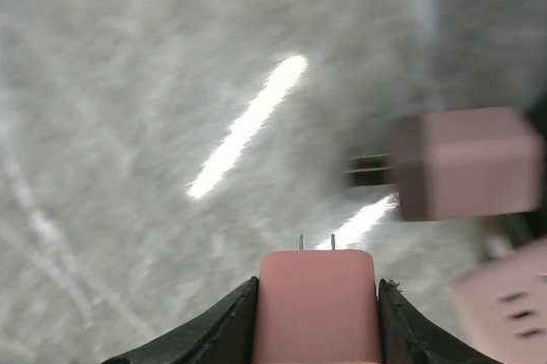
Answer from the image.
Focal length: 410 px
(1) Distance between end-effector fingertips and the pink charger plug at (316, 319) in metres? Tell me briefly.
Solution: The pink charger plug at (316, 319) sits 0.024 m from the gripper's fingertips.
